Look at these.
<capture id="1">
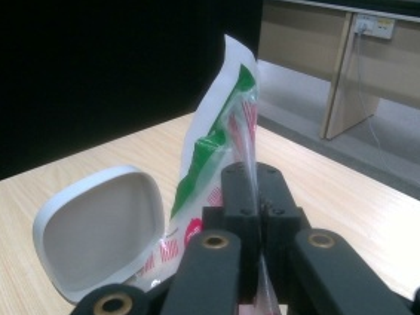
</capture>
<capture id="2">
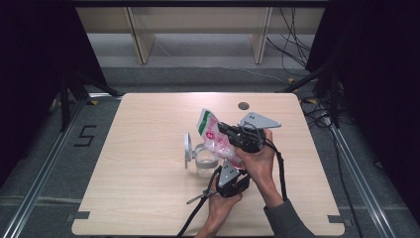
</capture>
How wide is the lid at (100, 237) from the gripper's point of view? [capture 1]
I'd estimate 8 cm.
